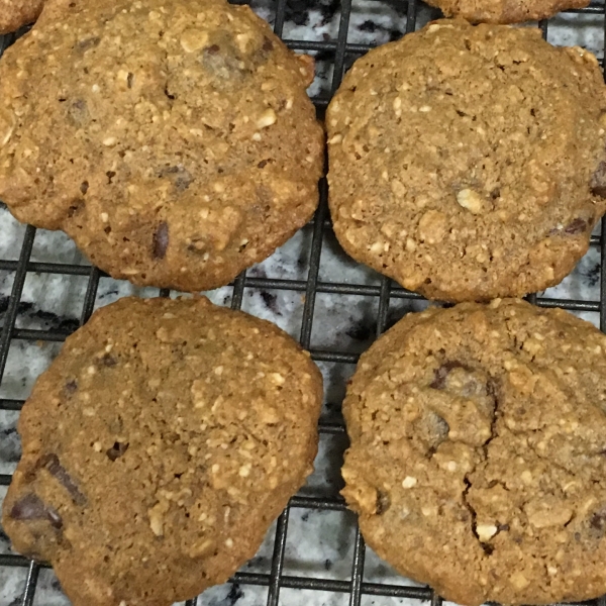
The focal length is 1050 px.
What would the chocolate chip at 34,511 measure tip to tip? 1.2 cm.
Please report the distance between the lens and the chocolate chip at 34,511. 24.7 cm.
